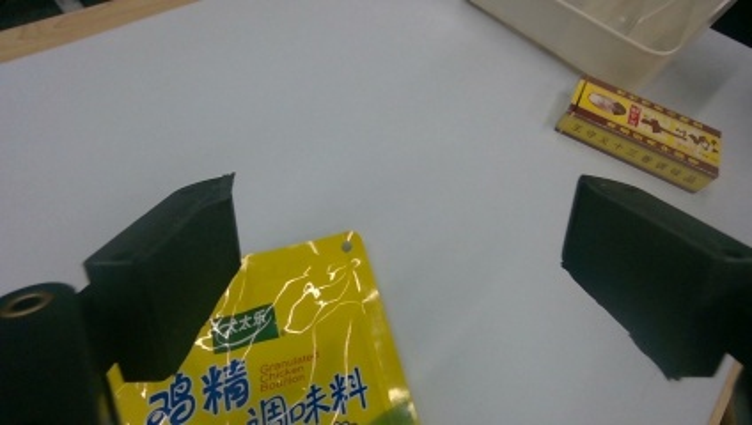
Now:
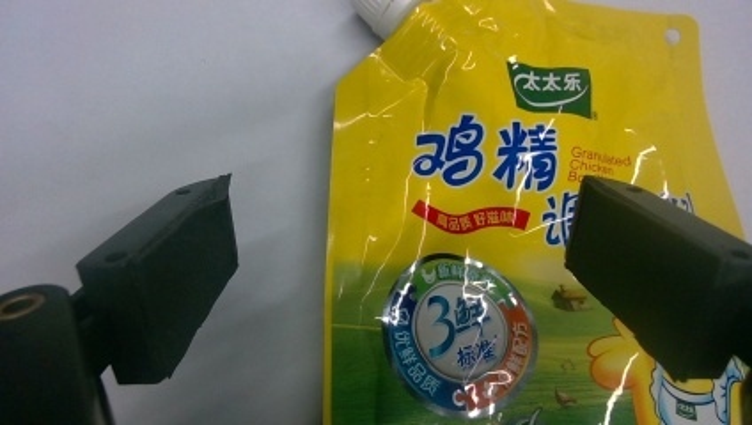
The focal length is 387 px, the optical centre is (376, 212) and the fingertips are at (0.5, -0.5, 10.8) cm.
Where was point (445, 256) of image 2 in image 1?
out of view
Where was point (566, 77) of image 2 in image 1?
[255, 315]
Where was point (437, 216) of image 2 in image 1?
out of view
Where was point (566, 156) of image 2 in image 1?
[256, 375]
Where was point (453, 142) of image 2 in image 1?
[173, 394]
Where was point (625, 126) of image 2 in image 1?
[309, 329]
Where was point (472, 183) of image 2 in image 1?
[191, 418]
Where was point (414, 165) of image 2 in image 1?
[147, 420]
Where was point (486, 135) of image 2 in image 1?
[193, 382]
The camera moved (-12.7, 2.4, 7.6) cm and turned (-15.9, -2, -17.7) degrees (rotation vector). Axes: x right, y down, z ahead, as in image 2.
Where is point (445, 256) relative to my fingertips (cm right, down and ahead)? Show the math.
Same point in image 1: out of view, so can't triangulate
Depth by eye ≈ 11.0 cm
Right of the camera = (x − centre x) × depth / focal length = (445 − 376) × 11.0 / 387 = 2.0 cm
Down from the camera = (y − centre y) × depth / focal length = (256 − 212) × 11.0 / 387 = 1.3 cm
From the fingertips = (right, down, depth) − fingertips = (2.0, 1.3, 11.0) − (0.5, -0.5, 10.8) = (1.5, 1.8, 0.2) cm
Would the fingertips close on that exact spot? maybe
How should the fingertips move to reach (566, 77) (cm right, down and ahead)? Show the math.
Same point in image 1: (255, 315)
Lens distortion: small
Without the rotation = (255, 315) rotated by (15.9, 2, 17.7) degrees = (263, 168)
Parallax in x = 263 − 566 = -303 px
Pixels from centre = 263 − 376 = -113 px
Depth = (focal length × move right − pixels from centre × move ahead) / parallax = (387 × (-12.7) − (-113) × 7.6) / (-303) = (-4914.9 − (-858.8)) / (-303) = -4056.1 / (-303) = 13.4 cm
Right of the camera ≈ 6.7 cm
Down from the camera ≈ -4.8 cm
From the fingertips = (right, down, depth) − fingertips = (6.7, -4.8, 13.4) − (0.5, -0.5, 10.8) = (6.2, -4.3, 2.6) cm
Would the fingertips close on that exact spot? no
